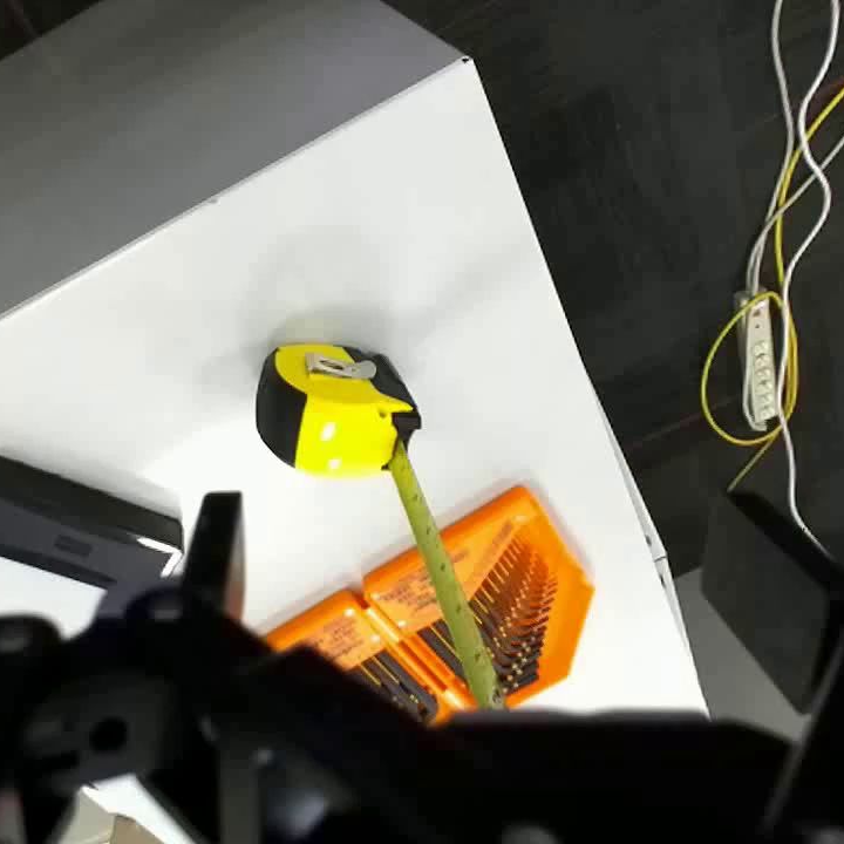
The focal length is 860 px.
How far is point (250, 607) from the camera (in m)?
0.584
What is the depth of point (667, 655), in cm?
69.4
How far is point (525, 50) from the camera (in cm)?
142.3
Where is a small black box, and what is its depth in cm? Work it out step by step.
Pixel: (70, 523)
Endpoints: (56, 575), (86, 486)
Apparent size = √((86 − 56)² + (575 − 486)²) = 94 px
True size ≈ 5.5 cm
Depth = focal length × true size ÷ apparent size = 860 × 5.5 ÷ 94 = 50.3 cm
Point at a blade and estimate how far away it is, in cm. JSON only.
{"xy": [441, 564], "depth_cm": 35.5}
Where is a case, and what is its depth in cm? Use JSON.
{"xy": [539, 586], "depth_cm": 59.8}
